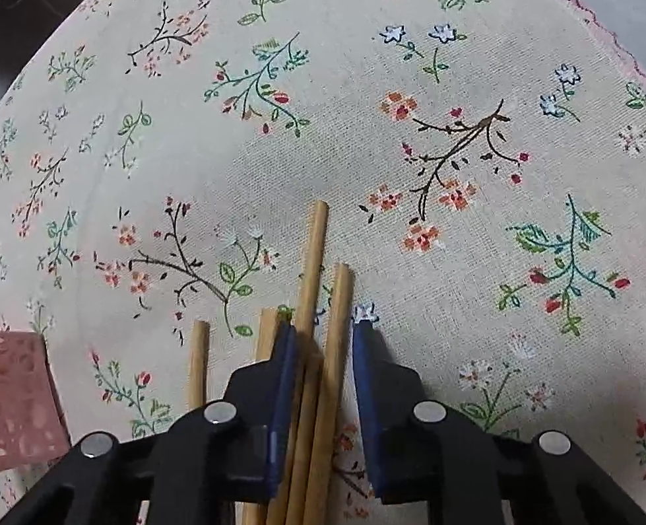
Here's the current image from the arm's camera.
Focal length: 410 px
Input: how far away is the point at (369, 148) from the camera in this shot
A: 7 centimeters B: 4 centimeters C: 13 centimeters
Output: C
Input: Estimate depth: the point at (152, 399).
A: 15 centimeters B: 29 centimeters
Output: A
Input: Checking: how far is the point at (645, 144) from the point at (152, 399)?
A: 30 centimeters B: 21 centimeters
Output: B
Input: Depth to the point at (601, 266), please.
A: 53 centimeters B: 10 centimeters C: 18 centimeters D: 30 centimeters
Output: B
